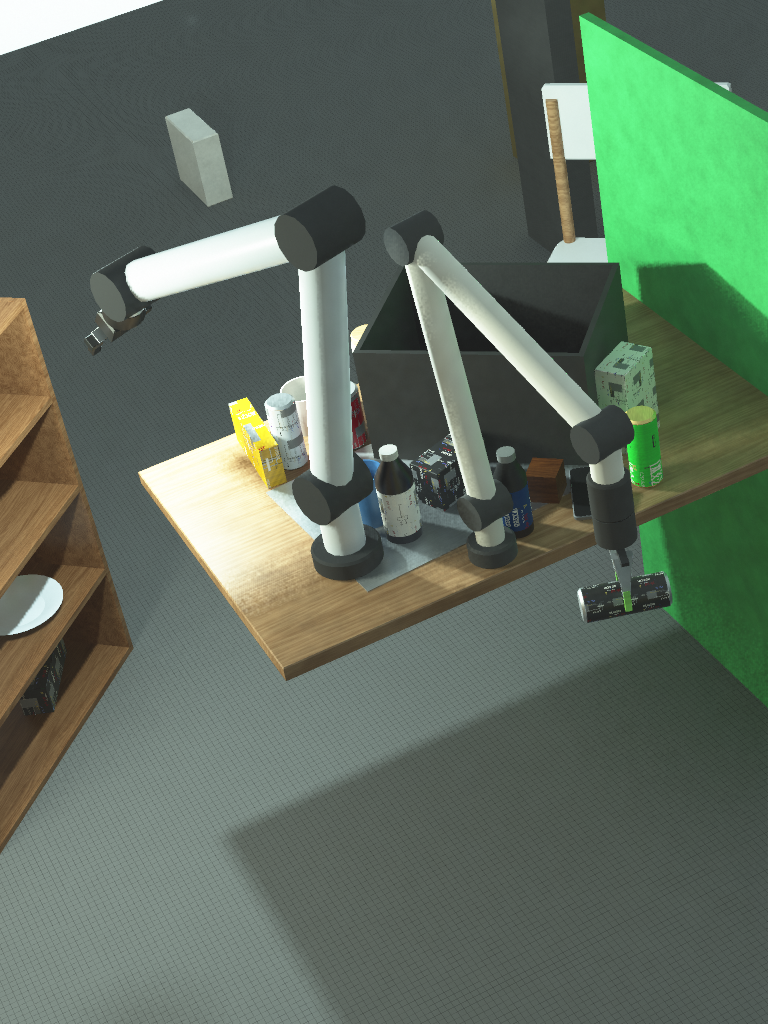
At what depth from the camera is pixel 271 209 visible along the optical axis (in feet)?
20.231

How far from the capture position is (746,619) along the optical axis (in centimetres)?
399.6

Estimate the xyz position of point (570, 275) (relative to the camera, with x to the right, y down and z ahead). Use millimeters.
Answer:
(327, -415, 3597)

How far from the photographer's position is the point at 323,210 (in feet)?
9.476

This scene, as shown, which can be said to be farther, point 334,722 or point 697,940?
point 334,722

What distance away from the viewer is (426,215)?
9.933ft

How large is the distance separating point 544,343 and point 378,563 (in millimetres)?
609

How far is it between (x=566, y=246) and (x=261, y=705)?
129.9 cm

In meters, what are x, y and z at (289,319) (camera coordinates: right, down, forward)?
(-0.259, -0.527, 5.617)

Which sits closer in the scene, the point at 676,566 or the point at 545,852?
the point at 545,852

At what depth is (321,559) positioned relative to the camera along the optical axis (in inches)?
130.92

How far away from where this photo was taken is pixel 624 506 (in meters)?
2.916

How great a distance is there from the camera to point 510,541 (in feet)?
10.773

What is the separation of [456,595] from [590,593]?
302 mm

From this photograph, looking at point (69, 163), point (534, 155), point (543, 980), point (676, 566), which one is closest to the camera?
point (543, 980)

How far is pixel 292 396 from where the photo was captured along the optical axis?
3560mm

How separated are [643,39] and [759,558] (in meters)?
3.301
